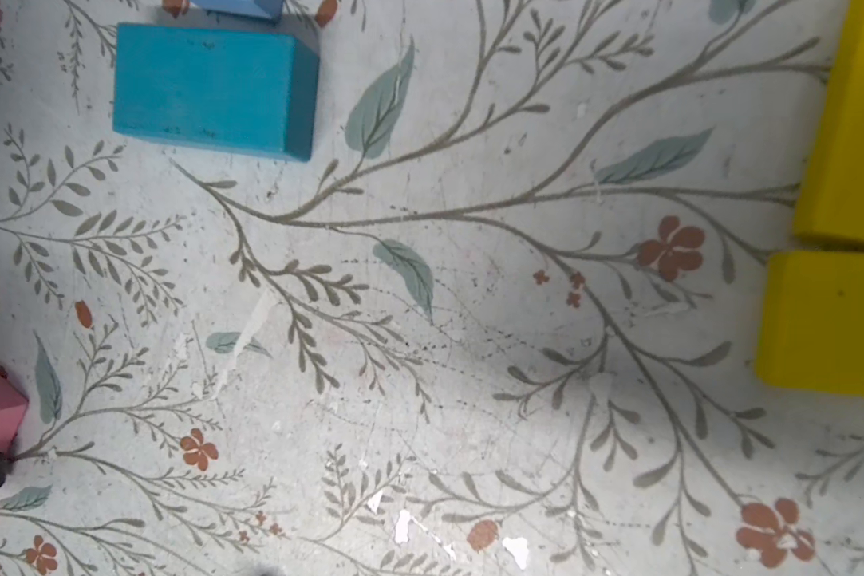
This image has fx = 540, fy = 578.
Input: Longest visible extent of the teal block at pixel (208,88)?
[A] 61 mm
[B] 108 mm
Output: [A] 61 mm
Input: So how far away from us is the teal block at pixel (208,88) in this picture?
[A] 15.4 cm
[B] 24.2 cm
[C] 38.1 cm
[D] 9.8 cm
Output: [A] 15.4 cm
